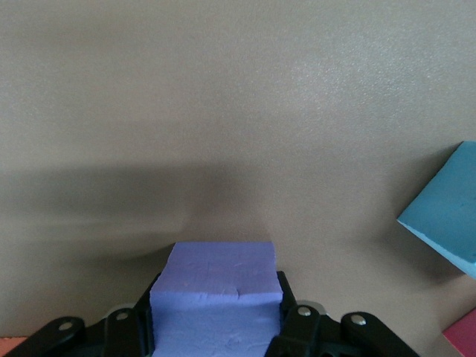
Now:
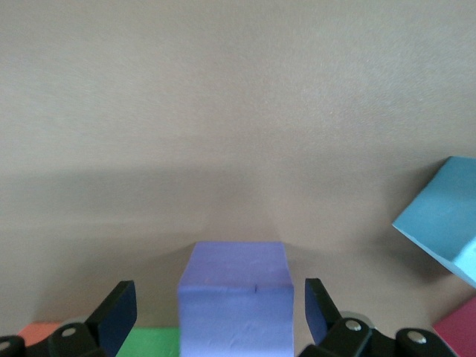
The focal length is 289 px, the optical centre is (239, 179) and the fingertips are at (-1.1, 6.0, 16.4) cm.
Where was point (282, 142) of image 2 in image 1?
[272, 128]
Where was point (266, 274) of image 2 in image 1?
[251, 278]
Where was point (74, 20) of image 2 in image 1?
out of view
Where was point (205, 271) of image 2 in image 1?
[184, 275]
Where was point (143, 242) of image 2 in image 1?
[116, 243]
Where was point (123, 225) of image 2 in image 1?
[92, 225]
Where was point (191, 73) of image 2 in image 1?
[165, 49]
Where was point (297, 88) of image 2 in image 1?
[287, 65]
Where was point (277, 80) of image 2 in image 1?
[264, 56]
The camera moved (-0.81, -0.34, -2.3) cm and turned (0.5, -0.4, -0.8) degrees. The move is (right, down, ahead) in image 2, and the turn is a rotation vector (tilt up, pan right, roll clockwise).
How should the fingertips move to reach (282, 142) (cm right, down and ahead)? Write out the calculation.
Same point in image 1: (272, 128)
Lens distortion: small
Without the rotation = (272, 128) rotated by (-0.5, 0.4, 0.8) degrees = (275, 131)
Parallax in y = 131 - 142 = -11 px
Pixels from centre = 131 - 179 = -48 px
Depth = (focal length * move down - pixels from centre * move ahead) / parallax = (289 * (-0.34) - (-48) * (-2.3)) / (-11) = (-98.26 - 110.4) / (-11) = -208.66 / (-11) = 19.0 cm
Right of the camera = (x - centre x) * depth / focal length = (282 - 239) * 19.0 / 289 = 2.8 cm
Down from the camera = (y - centre y) * depth / focal length = (142 - 179) * 19.0 / 289 = -2.4 cm
Offset = (right, down, depth) - fingertips = (2.8, -2.4, 19.0) - (-1.1, 6.0, 16.4) = (3.9, -8.4, 2.6) cm
Would the fingertips close on that exact spot? no
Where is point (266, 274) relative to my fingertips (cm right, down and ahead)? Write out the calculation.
Same point in image 1: (251, 278)
Lens distortion: small
Without the rotation = (251, 278) rotated by (-0.5, 0.4, 0.8) degrees = (252, 281)
Parallax in x = 252 - 266 = -14 px
Pixels from centre = 252 - 239 = 13 px
Depth = (focal length * move right - pixels from centre * move ahead) / parallax = (289 * (-0.81) - 13 * (-2.3)) / (-14) = (-234.09 - (-29.9)) / (-14) = -204.19 / (-14) = 14.6 cm
Right of the camera = (x - centre x) * depth / focal length = (266 - 239) * 14.6 / 289 = 1.4 cm
Down from the camera = (y - centre y) * depth / focal length = (274 - 179) * 14.6 / 289 = 4.8 cm
Offset = (right, down, depth) - fingertips = (1.4, 4.8, 14.6) - (-1.1, 6.0, 16.4) = (2.5, -1.2, -1.8) cm
Would the fingertips close on that exact spot? maybe
